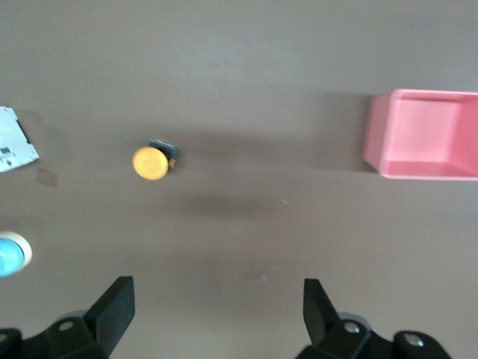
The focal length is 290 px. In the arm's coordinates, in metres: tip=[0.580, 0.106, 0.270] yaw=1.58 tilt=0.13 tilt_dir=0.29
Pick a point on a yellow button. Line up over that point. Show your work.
Yellow button: at (150, 161)
Where the gripper would land: (225, 176)
Error right in the picture ≈ -0.087 m
Error up in the picture ≈ 0.039 m
Picture right, in the arm's axes = (cos(yaw), sin(yaw)) = (cos(1.58), sin(1.58)) = (-0.009, 1.000)
Picture up, in the arm's axes = (-sin(yaw), cos(yaw)) = (-1.000, -0.009)
Move = error right × picture right + error up × picture up = -0.087 × (-0.009, 1.000) + 0.039 × (-1.000, -0.009) = (-0.038, -0.087) m
New position = tip + move = (0.580, 0.106) + (-0.038, -0.087) = (0.542, 0.019) m
Distance to move = √((-0.038)² + (-0.087)²) = 0.095 m
Lined up before moving (within 0.02 m)? 0.095 ≥ 0.02, so no
